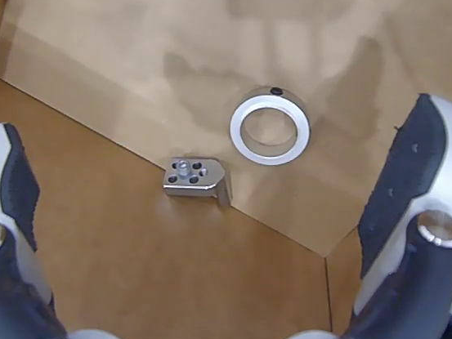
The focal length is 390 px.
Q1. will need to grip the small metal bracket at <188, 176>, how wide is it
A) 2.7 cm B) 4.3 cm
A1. A

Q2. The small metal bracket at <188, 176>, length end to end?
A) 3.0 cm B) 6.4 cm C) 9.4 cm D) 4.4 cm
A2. D

